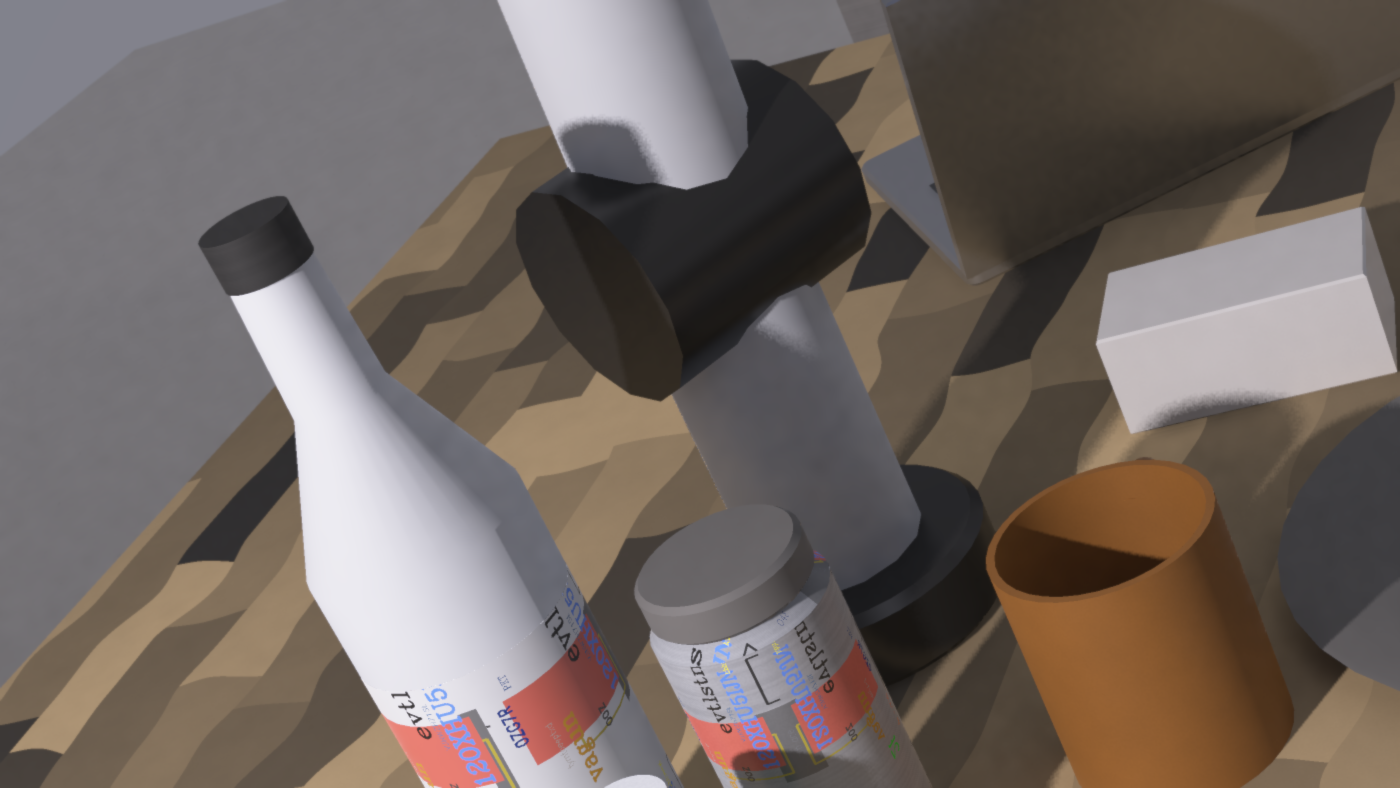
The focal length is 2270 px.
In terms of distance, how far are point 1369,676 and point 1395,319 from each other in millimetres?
262

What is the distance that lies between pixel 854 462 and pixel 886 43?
729 millimetres

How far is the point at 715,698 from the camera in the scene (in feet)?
2.333

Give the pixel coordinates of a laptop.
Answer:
(1102, 107)

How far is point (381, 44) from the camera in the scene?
5475mm

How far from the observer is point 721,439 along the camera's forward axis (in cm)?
86.8

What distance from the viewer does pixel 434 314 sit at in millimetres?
1457

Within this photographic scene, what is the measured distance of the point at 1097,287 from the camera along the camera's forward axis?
1105mm

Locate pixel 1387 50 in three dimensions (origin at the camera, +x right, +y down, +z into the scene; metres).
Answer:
(0.348, -0.174, 1.150)

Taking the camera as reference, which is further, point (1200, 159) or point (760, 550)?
point (1200, 159)

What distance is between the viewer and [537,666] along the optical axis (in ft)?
2.357

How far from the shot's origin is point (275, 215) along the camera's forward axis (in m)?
0.675

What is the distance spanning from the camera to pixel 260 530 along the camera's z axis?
4.170 ft

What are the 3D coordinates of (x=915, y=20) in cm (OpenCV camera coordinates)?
(9.7, -16.9, 102.9)

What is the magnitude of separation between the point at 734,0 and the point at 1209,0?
3.525 meters

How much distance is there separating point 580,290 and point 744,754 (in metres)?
0.206

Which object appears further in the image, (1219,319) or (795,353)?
(1219,319)

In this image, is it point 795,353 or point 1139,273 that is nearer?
point 795,353

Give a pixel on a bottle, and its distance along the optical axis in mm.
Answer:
[429,549], 696 mm
